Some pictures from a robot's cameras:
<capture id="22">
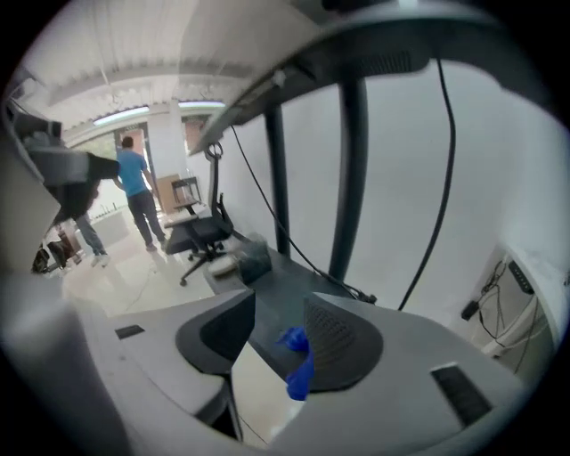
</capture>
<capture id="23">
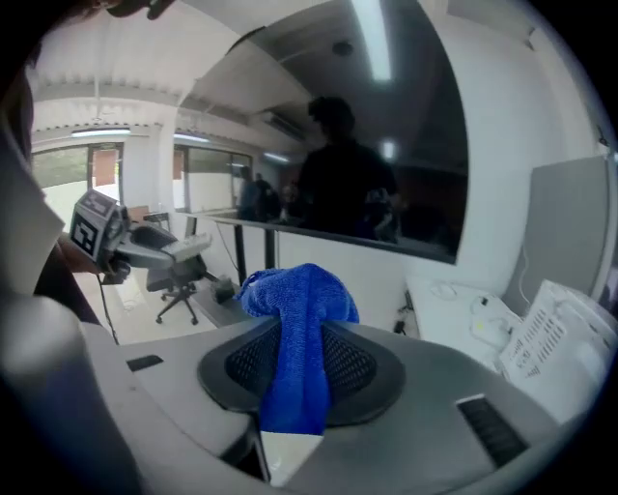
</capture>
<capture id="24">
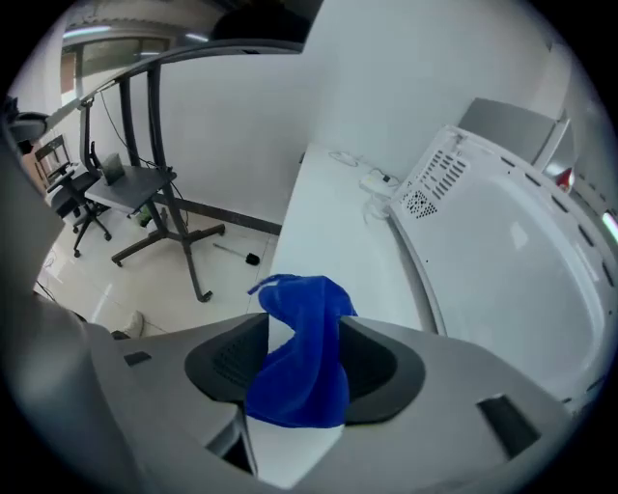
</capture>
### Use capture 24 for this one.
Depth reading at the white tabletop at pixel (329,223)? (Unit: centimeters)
Approximately 23.2 centimetres

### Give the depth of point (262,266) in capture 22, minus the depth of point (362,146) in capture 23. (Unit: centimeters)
16.3 centimetres

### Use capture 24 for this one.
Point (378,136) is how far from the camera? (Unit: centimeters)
Approximately 59.2 centimetres

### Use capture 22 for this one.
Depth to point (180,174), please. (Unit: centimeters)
Approximately 287.8 centimetres

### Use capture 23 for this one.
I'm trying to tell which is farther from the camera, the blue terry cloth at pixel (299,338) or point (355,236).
Point (355,236)

